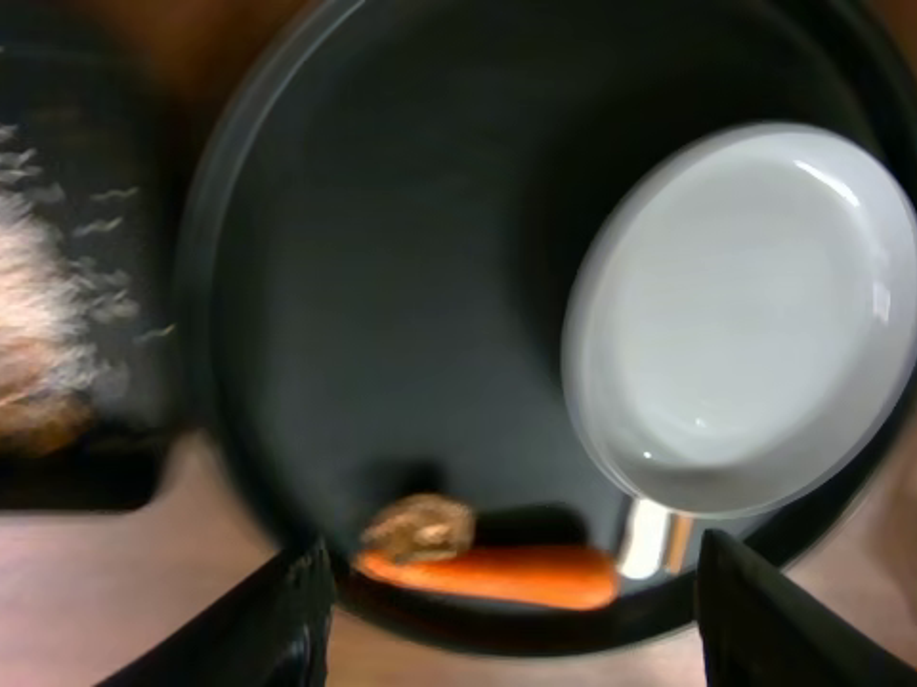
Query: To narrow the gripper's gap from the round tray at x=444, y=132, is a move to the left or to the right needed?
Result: Left.
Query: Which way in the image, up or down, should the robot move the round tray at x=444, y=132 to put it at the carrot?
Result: Down.
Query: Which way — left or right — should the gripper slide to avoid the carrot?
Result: Left.
